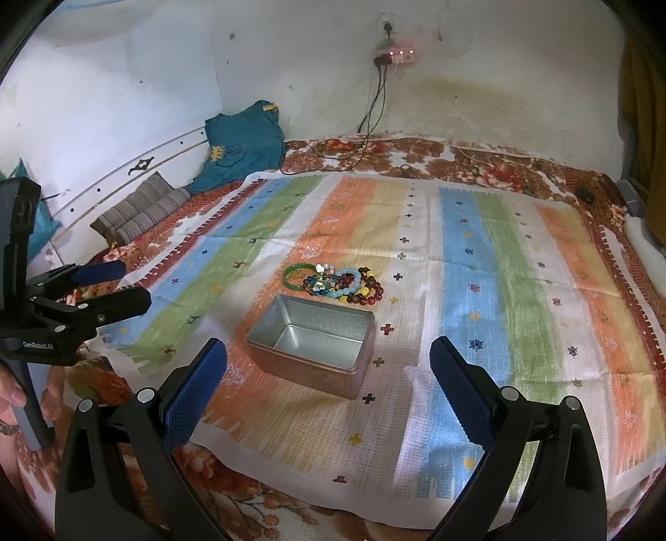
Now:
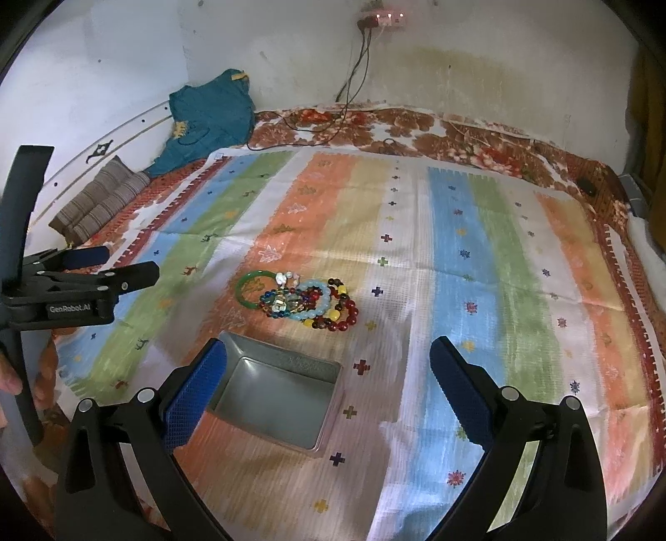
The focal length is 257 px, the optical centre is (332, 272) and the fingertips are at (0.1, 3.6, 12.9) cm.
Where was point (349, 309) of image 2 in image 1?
[375, 289]
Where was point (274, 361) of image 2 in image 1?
[314, 326]
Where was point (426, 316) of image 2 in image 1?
[438, 294]
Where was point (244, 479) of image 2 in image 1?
[286, 418]
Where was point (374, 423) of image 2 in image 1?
[399, 368]
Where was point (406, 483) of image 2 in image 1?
[429, 418]
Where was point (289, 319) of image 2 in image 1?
[327, 297]
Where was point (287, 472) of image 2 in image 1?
[325, 411]
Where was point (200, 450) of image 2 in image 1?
[245, 399]
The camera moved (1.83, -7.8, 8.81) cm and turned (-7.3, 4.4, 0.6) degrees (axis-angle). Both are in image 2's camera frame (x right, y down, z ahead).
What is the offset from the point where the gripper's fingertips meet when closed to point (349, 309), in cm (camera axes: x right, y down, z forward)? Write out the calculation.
Match in image 1: (375, 289)
Lens distortion: small
With the camera's turn undone = (375, 289) rotated by (7.3, -4.4, -0.6) degrees = (355, 256)
Disparity in y = 256 − 309 = -53 px
Pixels from centre = 256 − 272 = -16 px
Depth = (focal length × move down − pixels from centre × move ahead) / disparity = (257 × (-7.8) − (-16) × 8.81) / (-53) = (-2004.6 − (-140.96)) / (-53) = -1863.64 / (-53) = 35.2 cm
Right of the camera = (x − centre x) × depth / focal length = (349 − 332) × 35.2 / 257 = 2.3 cm
Down from the camera = (y − centre y) × depth / focal length = (309 − 272) × 35.2 / 257 = 5.1 cm
From the fingertips = (right, down, depth) − fingertips = (2.3, 5.1, 35.2) − (0.1, 3.6, 12.9) = (2.2, 1.5, 22.3) cm
Would the fingertips close on that exact spot? no
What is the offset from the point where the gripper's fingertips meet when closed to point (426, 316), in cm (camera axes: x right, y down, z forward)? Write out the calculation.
Match in image 1: (438, 294)
Lens distortion: small
With the camera's turn undone = (438, 294) rotated by (7.3, -4.4, -0.6) degrees = (415, 260)
Disparity in y = 260 − 316 = -56 px
Pixels from centre = 260 − 272 = -12 px
Depth = (focal length × move down − pixels from centre × move ahead) / disparity = (257 × (-7.8) − (-12) × 8.81) / (-56) = (-2004.6 − (-105.72)) / (-56) = -1898.88 / (-56) = 33.9 cm
Right of the camera ≈ 13.1 cm
Down from the camera ≈ 6.2 cm
From the fingertips = (right, down, depth) − fingertips = (13.1, 6.2, 33.9) − (0.1, 3.6, 12.9) = (13.0, 2.6, 21.0) cm
Would the fingertips close on that exact spot? no
